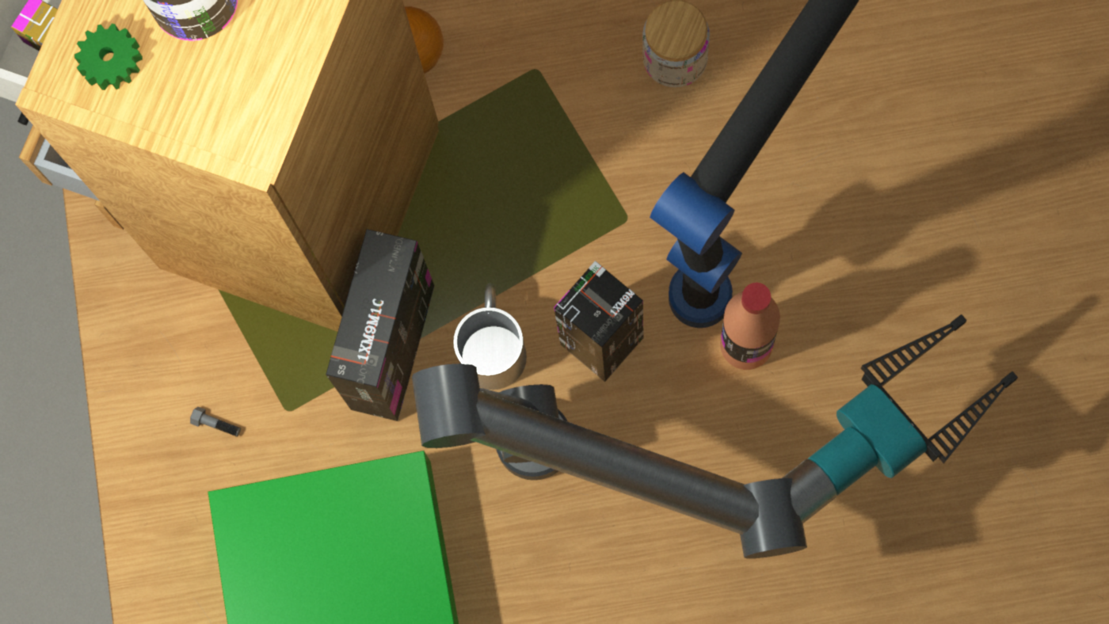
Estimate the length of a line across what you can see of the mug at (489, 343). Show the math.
Real span: about 9.2 cm
Edge pixels: (470, 313), (513, 382)
Span in pixels = sqrt((513 - 470)^2 + (382 - 313)^2) = 81 px
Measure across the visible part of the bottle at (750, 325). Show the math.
Real span: about 5.8 cm
Edge pixels: (723, 321), (777, 330)
Span in pixels = sqrt((777 - 723)^2 + (330 - 321)^2) = 55 px
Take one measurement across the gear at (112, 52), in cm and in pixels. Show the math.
Real span: about 5.5 cm
Edge pixels: (84, 77), (131, 36)
Span in pixels = sqrt((131 - 84)^2 + (77 - 36)^2) = 62 px
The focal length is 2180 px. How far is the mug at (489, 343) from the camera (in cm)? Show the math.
Distance from the camera = focal length * real span / span in pixels = 2180 * 9.2 / 81 = 247.6 cm
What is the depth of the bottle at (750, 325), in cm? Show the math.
Distance from the camera = focal length * real span / span in pixels = 2180 * 5.8 / 55 = 229.9 cm
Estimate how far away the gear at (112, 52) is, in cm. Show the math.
Distance from the camera = focal length * real span / span in pixels = 2180 * 5.5 / 62 = 193.4 cm
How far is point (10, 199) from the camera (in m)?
3.448
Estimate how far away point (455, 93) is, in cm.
256.4
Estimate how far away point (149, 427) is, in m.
2.487
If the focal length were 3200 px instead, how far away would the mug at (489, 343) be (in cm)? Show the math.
Distance from the camera = focal length * real span / span in pixels = 3200 * 9.2 / 81 = 363.5 cm
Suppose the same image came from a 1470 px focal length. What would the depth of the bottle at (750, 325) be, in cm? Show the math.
Distance from the camera = focal length * real span / span in pixels = 1470 * 5.8 / 55 = 155.0 cm
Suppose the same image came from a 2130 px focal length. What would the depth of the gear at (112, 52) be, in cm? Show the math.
Distance from the camera = focal length * real span / span in pixels = 2130 * 5.5 / 62 = 189.0 cm
